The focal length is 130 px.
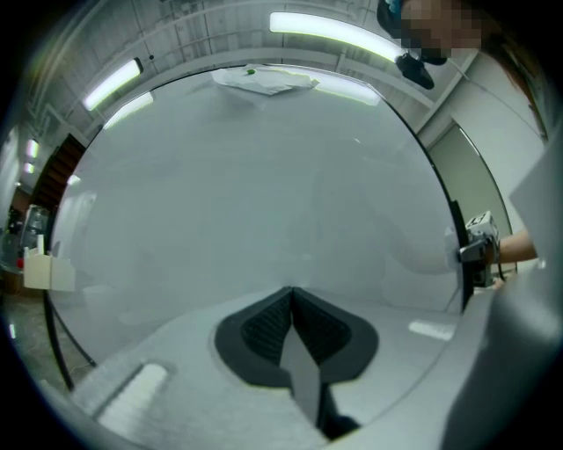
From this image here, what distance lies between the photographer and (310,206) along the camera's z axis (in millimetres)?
208

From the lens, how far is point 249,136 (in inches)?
8.56
